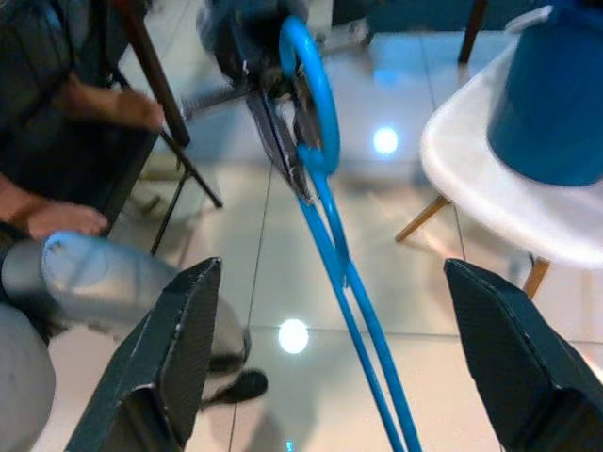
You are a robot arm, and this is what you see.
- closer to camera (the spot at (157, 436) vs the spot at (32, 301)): The spot at (157, 436).
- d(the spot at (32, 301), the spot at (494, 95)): 0.832 m.
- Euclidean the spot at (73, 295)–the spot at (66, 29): 0.706 m.
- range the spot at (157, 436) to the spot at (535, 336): 0.076 m.
